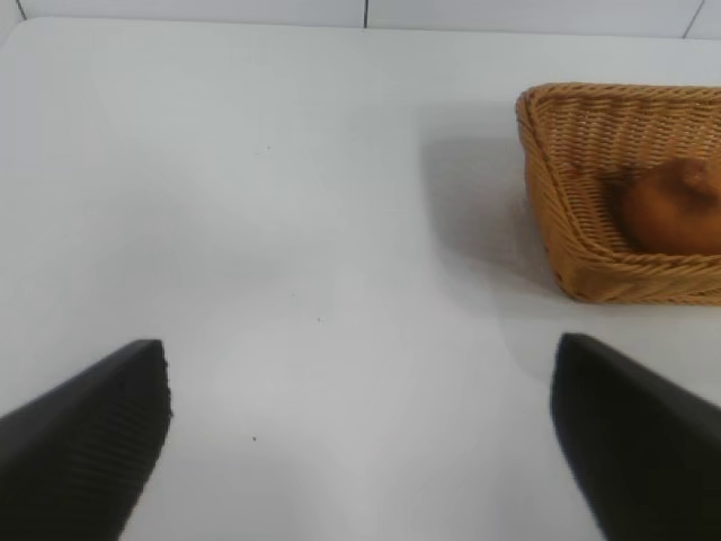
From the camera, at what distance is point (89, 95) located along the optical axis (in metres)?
0.571

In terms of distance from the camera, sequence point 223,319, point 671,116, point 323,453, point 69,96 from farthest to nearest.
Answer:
point 69,96
point 671,116
point 223,319
point 323,453

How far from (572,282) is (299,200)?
0.230 meters

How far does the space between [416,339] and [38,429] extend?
1.127 ft

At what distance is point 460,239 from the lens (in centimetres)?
48.0

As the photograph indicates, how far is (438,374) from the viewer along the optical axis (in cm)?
39.7

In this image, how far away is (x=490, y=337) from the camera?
0.419 m

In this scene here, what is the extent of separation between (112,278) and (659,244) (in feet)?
1.348

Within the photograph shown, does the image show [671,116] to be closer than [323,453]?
No

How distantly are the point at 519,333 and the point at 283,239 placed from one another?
0.196 meters

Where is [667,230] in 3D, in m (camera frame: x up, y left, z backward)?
(0.018, -0.222, -0.433)

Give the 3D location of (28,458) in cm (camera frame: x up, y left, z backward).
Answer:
(-2.6, 4.3, -7.5)

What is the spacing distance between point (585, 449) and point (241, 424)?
0.970 ft

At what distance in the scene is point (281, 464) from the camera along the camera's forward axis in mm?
352

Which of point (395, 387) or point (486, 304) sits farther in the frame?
point (486, 304)

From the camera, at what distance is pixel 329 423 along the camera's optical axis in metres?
0.370

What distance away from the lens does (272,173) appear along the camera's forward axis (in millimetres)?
518

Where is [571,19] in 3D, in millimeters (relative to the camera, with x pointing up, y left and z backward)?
(280, -242, -696)

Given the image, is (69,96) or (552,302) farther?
(69,96)

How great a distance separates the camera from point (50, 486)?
7.6cm

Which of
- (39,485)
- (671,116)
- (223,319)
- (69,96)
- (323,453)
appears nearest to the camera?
(39,485)

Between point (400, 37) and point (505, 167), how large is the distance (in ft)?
0.765

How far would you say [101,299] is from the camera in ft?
1.378
